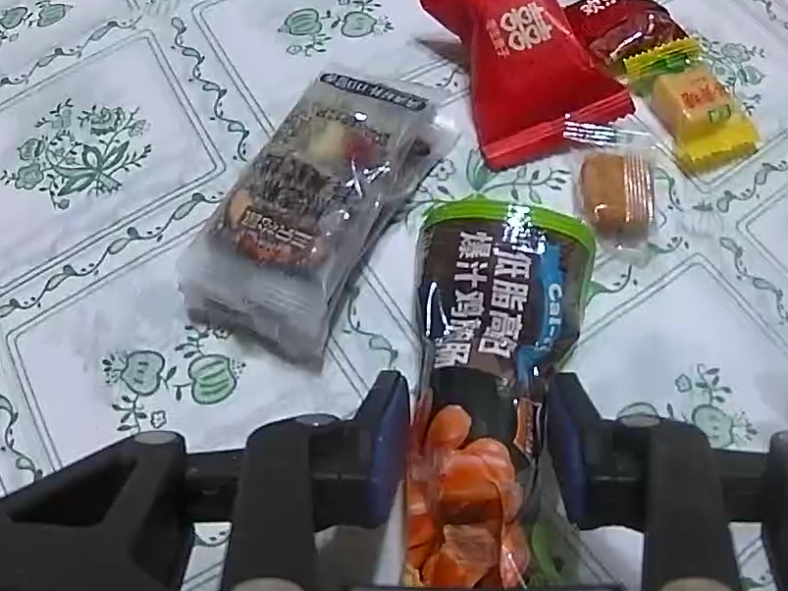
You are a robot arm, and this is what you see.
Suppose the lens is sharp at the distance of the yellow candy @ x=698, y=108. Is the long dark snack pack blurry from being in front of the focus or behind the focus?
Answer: In front of the focus
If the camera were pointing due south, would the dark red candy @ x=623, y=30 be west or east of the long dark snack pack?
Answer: West
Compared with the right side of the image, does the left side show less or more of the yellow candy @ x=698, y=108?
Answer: Less
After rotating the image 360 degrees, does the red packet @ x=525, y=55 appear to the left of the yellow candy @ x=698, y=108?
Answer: Yes
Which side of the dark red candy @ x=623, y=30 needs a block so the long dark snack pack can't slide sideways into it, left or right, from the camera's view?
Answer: Left
